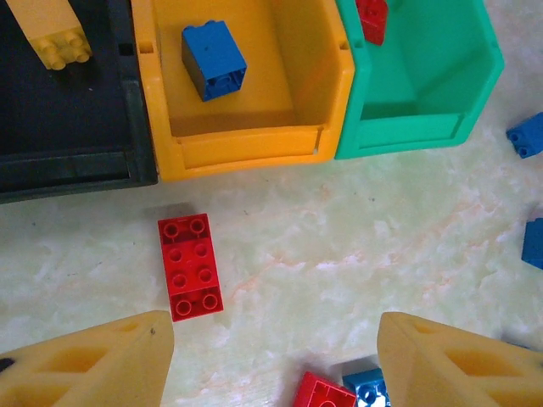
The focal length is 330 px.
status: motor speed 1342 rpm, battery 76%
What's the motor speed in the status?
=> The motor speed is 1342 rpm.
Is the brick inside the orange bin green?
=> No, the brick in the orange bin is blue.
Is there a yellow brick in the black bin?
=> Yes, a yellow brick is in the black bin.
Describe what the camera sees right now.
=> Black, orange and green bins sit side by side with toy bricks in them, and more red and blue bricks lie on a pale marbled surface near the yellowish gripper fingers.
In this picture, how far from the camera is the orange bin near x=255, y=149? Report lengths in mm. No need to be exact. Just the number.
=> 216
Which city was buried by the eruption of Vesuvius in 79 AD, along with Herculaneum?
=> Pompeii was buried by that eruption.
